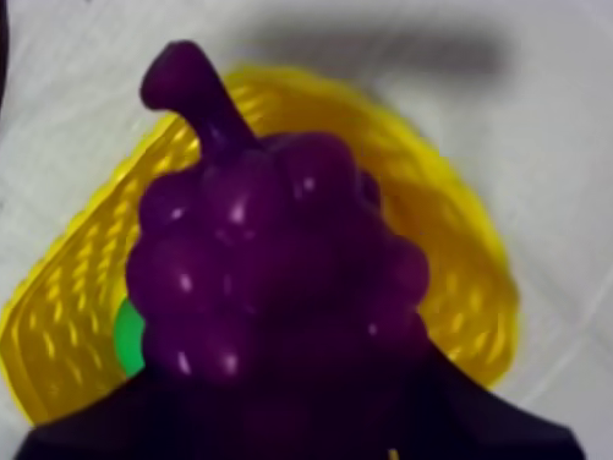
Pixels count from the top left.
farther target (point (461, 225), point (492, 110)) - Point (492, 110).
point (322, 66) camera range - 25 cm.
point (487, 350) rearward offset from point (170, 154) - 3 cm.
point (129, 93) z-depth - 25 cm.
